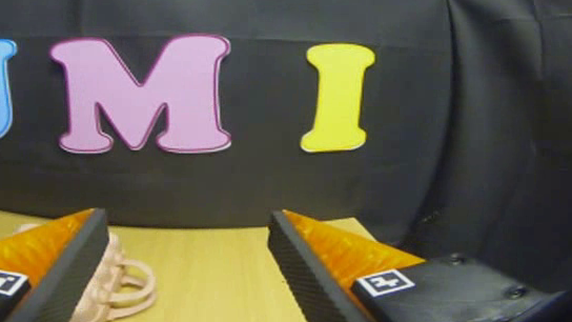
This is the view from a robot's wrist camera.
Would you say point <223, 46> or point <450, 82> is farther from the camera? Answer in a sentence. The farther one is point <450, 82>.
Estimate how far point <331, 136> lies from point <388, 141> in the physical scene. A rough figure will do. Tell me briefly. Somewhere around 17cm.
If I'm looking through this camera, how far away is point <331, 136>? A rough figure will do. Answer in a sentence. Point <331, 136> sits about 77cm away.
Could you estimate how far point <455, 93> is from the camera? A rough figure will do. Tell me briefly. Roughly 85cm from the viewpoint.
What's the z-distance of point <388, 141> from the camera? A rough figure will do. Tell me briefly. Roughly 82cm from the viewpoint.
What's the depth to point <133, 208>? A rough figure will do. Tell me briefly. Maybe 72cm.
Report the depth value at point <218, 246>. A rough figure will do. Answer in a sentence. The camera is 79cm from point <218, 246>.
